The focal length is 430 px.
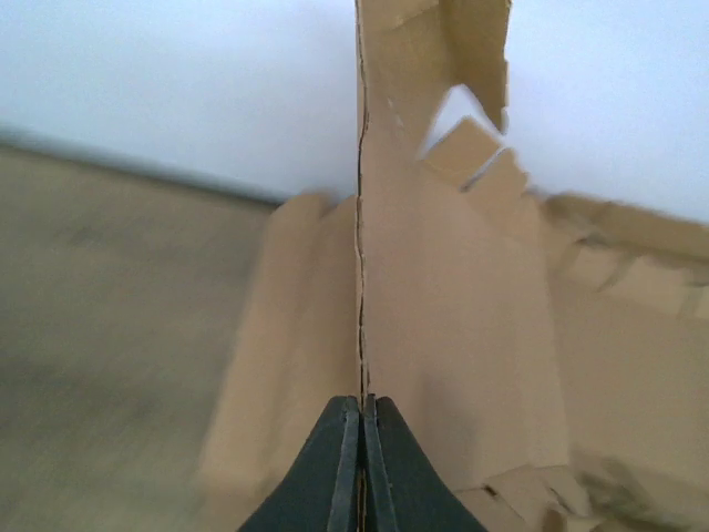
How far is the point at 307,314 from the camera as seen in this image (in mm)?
409

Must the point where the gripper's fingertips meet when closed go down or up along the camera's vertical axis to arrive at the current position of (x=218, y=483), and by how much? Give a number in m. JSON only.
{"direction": "down", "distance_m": 0.129}

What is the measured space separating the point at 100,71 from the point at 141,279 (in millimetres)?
210

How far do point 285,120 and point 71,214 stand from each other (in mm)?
238

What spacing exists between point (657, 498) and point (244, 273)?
40.3cm

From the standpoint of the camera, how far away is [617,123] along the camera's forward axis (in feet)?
1.297

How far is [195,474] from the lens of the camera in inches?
12.94

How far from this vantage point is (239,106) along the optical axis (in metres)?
0.434

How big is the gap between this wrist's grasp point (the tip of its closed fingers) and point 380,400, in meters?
0.013

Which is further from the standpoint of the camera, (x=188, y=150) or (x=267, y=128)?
(x=188, y=150)

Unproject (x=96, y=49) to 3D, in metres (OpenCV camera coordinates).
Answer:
(-0.239, -0.203, 0.401)

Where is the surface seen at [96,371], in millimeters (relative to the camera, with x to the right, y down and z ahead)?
(-212, 88, 356)

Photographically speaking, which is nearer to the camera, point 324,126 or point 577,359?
point 577,359

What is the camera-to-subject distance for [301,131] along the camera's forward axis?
0.450 metres

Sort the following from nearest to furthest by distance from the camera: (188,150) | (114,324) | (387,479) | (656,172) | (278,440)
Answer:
(387,479) < (278,440) < (114,324) < (656,172) < (188,150)

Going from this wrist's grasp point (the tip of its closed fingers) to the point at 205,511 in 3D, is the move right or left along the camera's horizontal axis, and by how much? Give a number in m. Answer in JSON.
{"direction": "left", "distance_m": 0.110}

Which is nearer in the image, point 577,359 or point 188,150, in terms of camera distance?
point 577,359

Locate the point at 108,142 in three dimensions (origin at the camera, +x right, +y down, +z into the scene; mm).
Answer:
(-285, -144, 499)

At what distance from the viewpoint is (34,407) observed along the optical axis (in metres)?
0.332

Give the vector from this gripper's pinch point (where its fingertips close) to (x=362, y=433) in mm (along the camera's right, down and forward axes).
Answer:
(0, -4, -17)

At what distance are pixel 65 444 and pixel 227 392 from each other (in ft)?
0.399

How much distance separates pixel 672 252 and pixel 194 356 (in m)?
0.536

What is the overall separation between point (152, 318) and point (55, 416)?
103mm

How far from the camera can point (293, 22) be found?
1.172ft

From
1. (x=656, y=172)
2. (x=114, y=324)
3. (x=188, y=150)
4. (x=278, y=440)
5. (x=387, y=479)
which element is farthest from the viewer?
(x=188, y=150)

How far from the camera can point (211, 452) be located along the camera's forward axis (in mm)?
335

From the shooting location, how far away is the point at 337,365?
1.269ft
